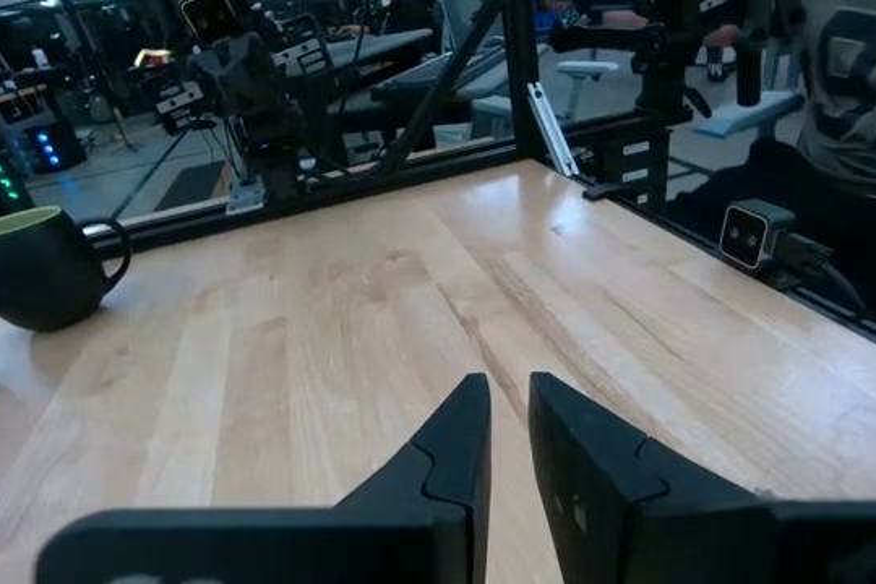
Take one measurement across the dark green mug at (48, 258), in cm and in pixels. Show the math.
True span ≈ 11.8 cm
Edges: (32, 208), (71, 325)
Span in the image = sqrt((71 - 32)^2 + (325 - 208)^2) = 123 px
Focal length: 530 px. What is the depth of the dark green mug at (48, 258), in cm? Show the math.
Distance from the camera = focal length * true span / span in the image = 530 * 11.8 / 123 = 50.8 cm
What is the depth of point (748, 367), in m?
0.333
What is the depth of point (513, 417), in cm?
32.5
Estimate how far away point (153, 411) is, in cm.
38.5
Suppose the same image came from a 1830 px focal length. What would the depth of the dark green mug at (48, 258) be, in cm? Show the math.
Distance from the camera = focal length * true span / span in the image = 1830 * 11.8 / 123 = 175.6 cm
